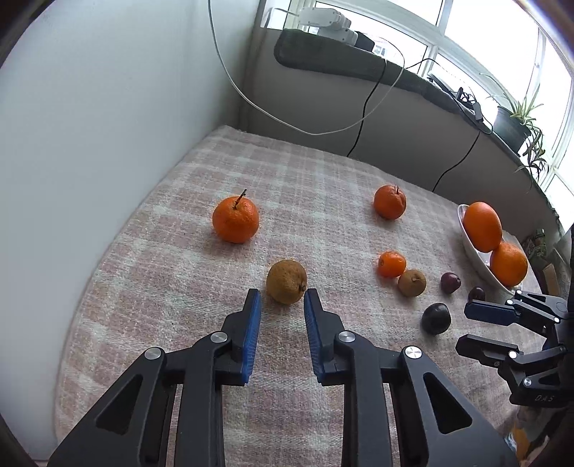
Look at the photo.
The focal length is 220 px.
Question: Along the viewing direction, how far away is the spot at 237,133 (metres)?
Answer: ~0.306 metres

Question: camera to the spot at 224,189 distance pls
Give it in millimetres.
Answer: ~216 millimetres

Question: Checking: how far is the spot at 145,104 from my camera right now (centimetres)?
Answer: ~13.4 centimetres

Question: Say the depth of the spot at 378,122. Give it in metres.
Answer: ~0.379 metres

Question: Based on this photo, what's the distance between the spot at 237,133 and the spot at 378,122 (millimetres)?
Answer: ~288 millimetres

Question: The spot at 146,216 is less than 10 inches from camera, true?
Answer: yes

